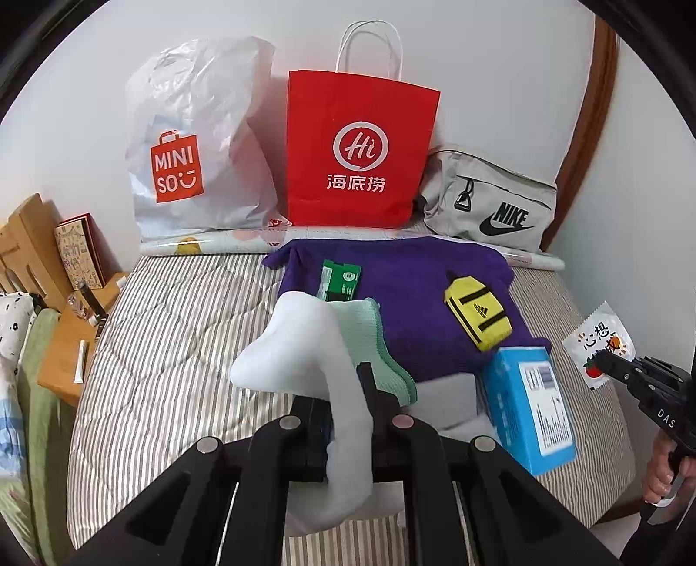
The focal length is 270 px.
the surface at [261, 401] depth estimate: 0.261 m.
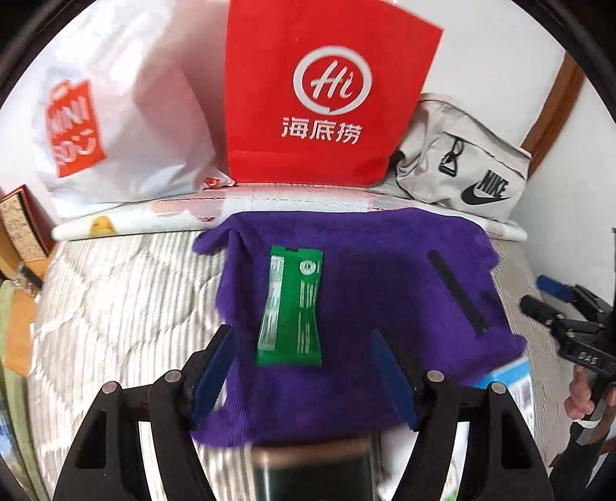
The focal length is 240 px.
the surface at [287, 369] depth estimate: 0.185 m.
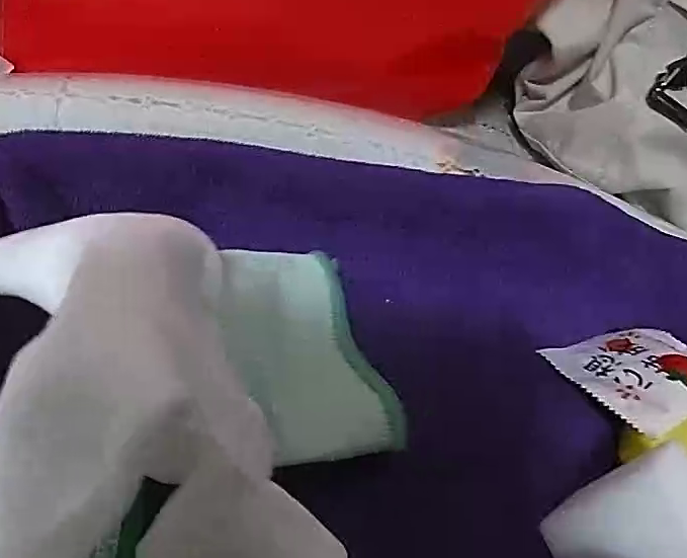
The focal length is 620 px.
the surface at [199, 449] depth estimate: 0.098 m.
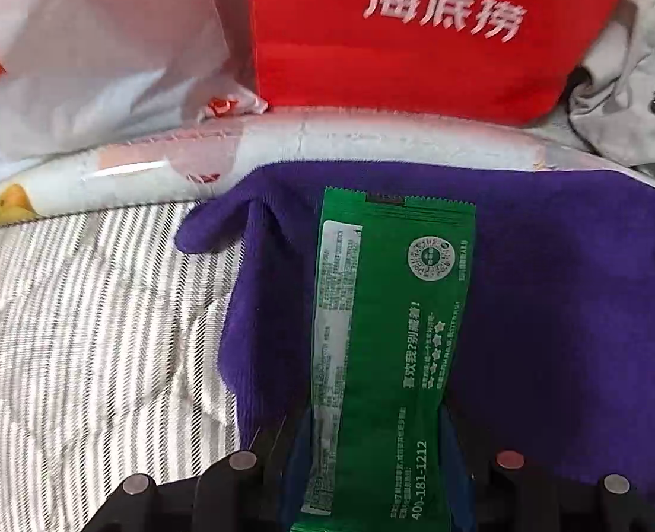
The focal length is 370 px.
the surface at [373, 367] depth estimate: 0.102 m.
